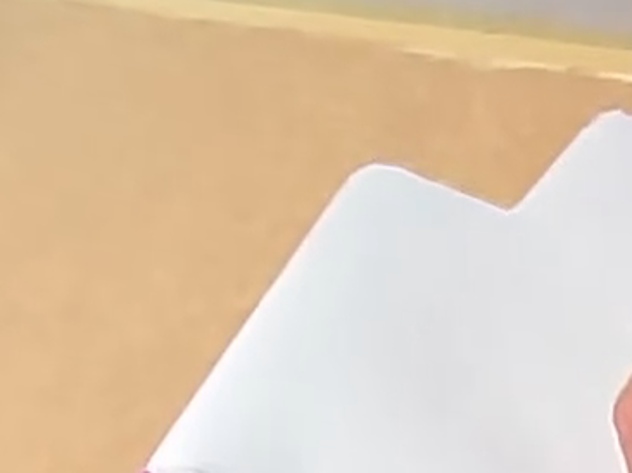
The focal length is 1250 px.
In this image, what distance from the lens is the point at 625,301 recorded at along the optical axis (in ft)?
1.017

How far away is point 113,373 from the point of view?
316 mm

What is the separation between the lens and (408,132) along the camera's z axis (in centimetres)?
34.7

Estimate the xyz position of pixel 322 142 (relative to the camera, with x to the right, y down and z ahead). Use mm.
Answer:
(2, -27, 352)

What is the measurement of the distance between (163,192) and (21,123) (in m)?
0.050

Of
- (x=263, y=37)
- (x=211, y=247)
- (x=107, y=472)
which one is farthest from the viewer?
(x=263, y=37)

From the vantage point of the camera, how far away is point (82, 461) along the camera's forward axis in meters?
0.304

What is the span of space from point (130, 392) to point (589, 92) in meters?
0.150

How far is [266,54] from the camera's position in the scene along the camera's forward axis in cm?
37.2

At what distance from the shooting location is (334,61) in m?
0.367

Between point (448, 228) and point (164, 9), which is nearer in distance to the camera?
point (448, 228)

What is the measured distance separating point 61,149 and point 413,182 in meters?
0.101

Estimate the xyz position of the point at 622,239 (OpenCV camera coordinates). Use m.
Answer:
(0.080, 0.001, 0.321)

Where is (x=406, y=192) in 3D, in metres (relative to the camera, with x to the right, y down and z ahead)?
(0.024, -0.012, 0.336)

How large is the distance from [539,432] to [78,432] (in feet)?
0.360

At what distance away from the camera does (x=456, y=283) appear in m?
0.317

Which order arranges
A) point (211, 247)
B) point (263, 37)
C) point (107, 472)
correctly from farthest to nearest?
point (263, 37) > point (211, 247) > point (107, 472)

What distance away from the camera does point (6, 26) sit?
0.389 metres

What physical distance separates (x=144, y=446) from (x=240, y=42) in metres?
0.130

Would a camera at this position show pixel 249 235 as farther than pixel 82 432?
Yes

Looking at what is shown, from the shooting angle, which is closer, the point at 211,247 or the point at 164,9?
the point at 211,247

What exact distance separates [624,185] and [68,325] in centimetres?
14.9

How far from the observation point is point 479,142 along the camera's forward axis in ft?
1.115
